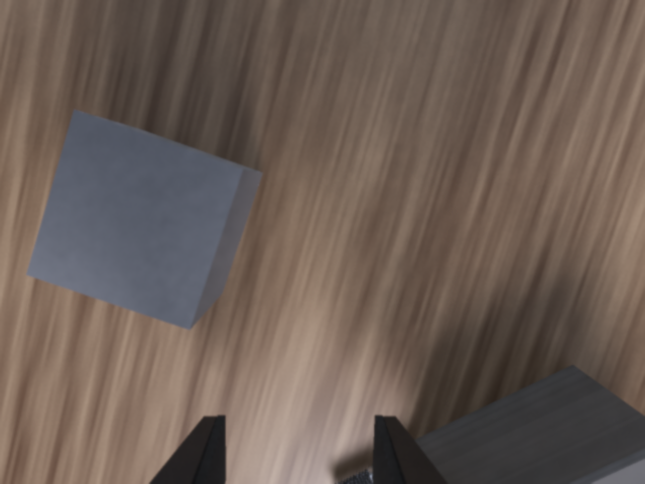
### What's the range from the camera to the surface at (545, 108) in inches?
5.3 inches

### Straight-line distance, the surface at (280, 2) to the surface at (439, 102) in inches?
2.0 inches

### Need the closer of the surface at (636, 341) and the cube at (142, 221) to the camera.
The cube at (142, 221)

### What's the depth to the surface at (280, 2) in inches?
5.2 inches

